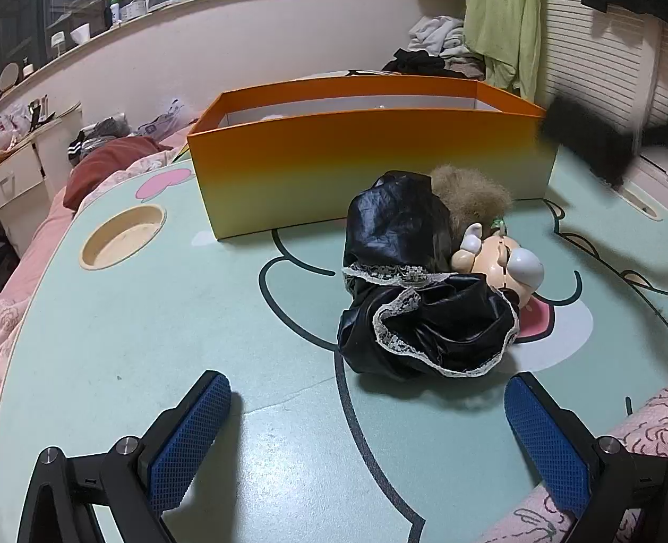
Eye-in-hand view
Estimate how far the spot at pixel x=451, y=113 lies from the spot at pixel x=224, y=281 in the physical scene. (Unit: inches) Looks like 6.0 inches.
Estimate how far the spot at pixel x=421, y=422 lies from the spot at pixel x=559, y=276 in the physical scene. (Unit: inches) Looks like 4.7 inches.
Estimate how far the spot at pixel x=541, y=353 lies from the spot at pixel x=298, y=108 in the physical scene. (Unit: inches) Looks like 10.0 inches.
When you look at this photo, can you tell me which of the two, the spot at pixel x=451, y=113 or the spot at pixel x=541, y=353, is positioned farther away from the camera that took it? Looks like the spot at pixel x=451, y=113.
